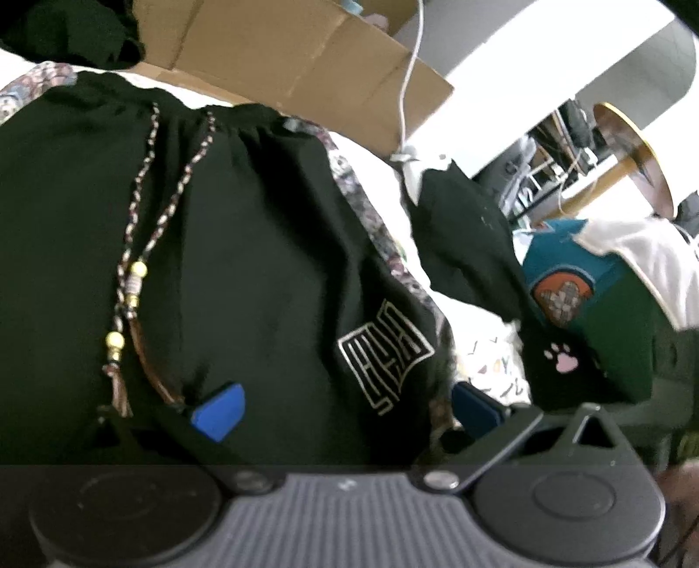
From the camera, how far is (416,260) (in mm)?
441

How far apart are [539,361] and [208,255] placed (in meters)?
0.564

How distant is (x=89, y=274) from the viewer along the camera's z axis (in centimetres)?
15.8

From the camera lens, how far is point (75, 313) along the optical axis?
0.470 ft

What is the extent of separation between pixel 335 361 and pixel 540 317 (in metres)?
0.550

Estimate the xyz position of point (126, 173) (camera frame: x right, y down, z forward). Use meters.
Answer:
(-0.183, -0.111, 0.202)

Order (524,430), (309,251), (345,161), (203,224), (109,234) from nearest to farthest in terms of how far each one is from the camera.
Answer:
1. (524,430)
2. (109,234)
3. (203,224)
4. (309,251)
5. (345,161)

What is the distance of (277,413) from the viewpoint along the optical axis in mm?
201

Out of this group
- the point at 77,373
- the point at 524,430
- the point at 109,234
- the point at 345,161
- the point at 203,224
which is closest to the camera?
the point at 524,430

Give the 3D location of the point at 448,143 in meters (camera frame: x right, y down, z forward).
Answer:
(0.201, -0.327, 0.555)

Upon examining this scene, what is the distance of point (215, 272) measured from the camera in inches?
8.61

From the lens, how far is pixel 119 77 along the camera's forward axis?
0.208 m

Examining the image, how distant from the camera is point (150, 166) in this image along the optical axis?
221 mm

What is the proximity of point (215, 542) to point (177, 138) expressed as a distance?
0.313 meters

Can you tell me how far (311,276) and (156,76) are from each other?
1.391 feet

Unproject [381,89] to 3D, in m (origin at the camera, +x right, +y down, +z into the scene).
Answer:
(0.057, -0.363, 0.443)

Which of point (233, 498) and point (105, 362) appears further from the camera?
point (105, 362)

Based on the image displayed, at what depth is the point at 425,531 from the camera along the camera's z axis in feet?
0.144

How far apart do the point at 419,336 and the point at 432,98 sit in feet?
1.419

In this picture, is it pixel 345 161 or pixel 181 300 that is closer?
pixel 181 300

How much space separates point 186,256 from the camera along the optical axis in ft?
0.672

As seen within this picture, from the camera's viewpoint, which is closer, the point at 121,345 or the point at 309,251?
the point at 121,345

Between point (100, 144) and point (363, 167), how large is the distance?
37.8 cm
